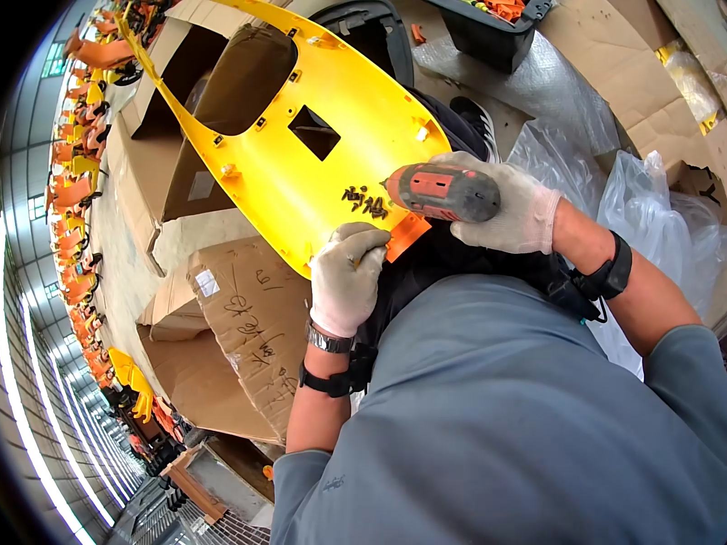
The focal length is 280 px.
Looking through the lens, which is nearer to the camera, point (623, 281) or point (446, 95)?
point (623, 281)

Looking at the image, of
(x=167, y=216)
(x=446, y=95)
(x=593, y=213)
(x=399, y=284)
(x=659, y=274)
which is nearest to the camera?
(x=659, y=274)

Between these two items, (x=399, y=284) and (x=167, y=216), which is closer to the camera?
(x=399, y=284)

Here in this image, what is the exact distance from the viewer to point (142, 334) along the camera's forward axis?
93.1 centimetres

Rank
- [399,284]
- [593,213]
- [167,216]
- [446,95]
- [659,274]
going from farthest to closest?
[446,95] > [167,216] > [593,213] > [399,284] > [659,274]

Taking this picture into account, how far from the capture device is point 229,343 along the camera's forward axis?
566 millimetres

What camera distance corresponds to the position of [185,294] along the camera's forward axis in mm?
770

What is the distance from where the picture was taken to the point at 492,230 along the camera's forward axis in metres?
0.233

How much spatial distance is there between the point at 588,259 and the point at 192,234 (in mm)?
1628

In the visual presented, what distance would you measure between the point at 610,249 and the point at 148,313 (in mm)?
1423

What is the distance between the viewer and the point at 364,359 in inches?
14.00

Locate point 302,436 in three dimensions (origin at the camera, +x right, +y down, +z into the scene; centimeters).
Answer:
(-8.8, 21.8, 32.2)

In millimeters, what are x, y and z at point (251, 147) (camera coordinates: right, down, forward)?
(-196, -211, 417)

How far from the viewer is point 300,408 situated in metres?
0.331

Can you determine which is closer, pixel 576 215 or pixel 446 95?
pixel 576 215

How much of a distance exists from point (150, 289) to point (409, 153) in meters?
2.399

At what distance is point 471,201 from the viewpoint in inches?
7.73

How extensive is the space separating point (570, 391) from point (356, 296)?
219mm

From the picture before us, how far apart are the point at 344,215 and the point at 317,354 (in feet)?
0.636

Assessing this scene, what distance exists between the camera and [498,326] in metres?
0.240

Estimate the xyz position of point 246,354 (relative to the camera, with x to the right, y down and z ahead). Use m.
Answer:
(-0.275, 0.186, 0.586)

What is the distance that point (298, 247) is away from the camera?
37.1 cm

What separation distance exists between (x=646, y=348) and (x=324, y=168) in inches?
18.80
